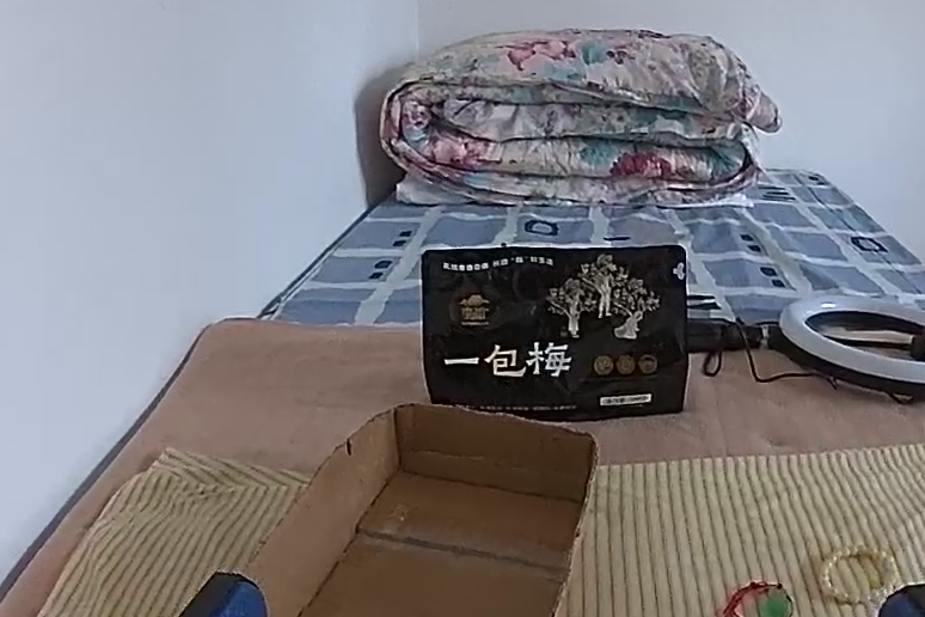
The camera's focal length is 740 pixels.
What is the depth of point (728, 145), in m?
1.333
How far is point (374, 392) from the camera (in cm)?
69.7
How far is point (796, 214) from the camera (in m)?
1.390
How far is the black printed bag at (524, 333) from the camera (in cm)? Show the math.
Physical size ≈ 23.6 cm
Endpoints: (421, 335), (686, 331)
Apparent size = √((686 − 421)² + (335 − 331)²) = 265 px
Distance from the camera = focal length × physical size ÷ apparent size = 740 × 23.6 ÷ 265 = 65.9 cm
